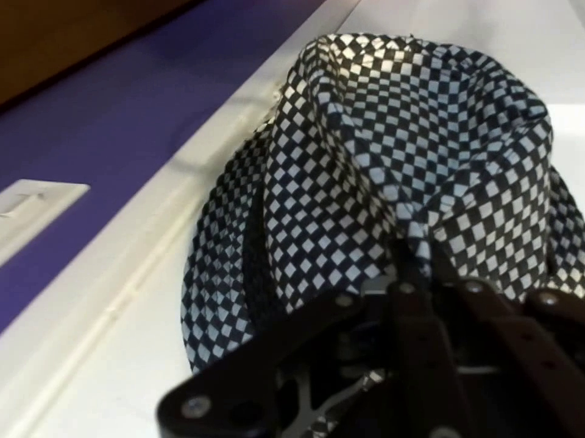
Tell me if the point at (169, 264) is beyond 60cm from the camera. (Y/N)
N

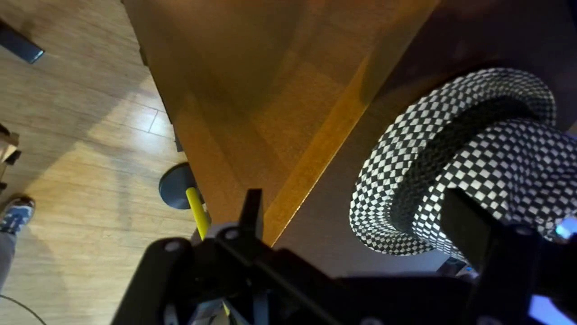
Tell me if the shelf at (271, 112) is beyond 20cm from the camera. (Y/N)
Y

